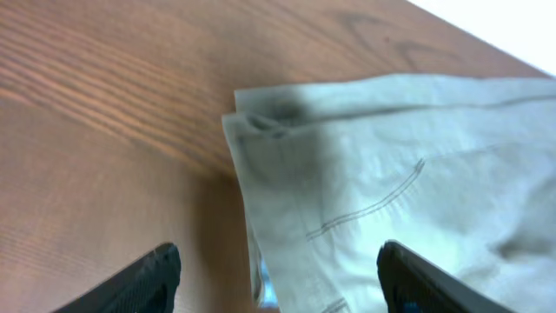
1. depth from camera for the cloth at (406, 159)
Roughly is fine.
12 in.
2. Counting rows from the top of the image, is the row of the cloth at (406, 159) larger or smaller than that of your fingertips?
Smaller.
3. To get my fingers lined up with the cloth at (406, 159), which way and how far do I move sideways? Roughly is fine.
Right: 5 in.
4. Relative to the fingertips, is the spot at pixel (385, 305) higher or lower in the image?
Lower.
